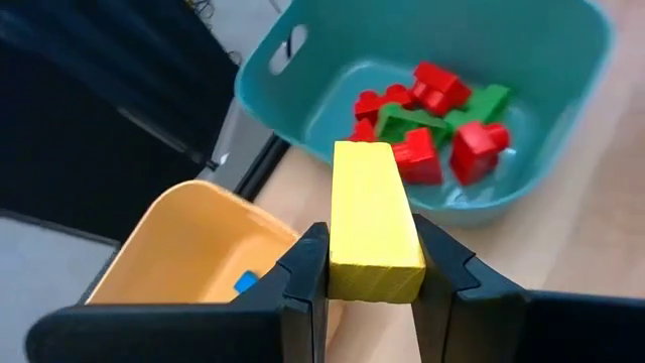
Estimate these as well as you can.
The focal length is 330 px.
closer to viewer the point at (505, 268) vs the yellow bar at pixel (371, 222) = the yellow bar at pixel (371, 222)
the point at (55, 298) or the point at (125, 264) in front = the point at (125, 264)
lens-to-point at (162, 207) distance = 28.8 centimeters
the point at (629, 68) depth value = 31.2 centimeters
estimated depth of the point at (298, 298) = 6.0 centimeters
viewer distance to the point at (430, 30) = 33.1 centimeters
